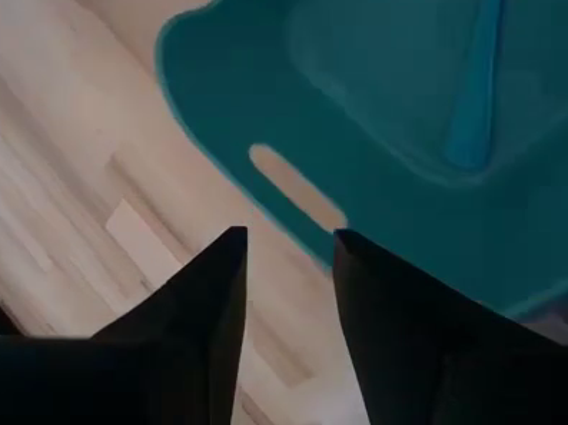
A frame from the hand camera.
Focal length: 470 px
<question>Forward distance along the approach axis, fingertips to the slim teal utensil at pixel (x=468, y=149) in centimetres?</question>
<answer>9.4 cm.</answer>
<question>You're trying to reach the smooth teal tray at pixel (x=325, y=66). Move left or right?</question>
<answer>Right.</answer>
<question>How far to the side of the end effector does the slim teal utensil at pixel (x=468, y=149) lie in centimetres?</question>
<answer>Right 8.1 cm.</answer>
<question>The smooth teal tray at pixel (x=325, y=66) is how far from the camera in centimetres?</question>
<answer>21.7 cm.</answer>
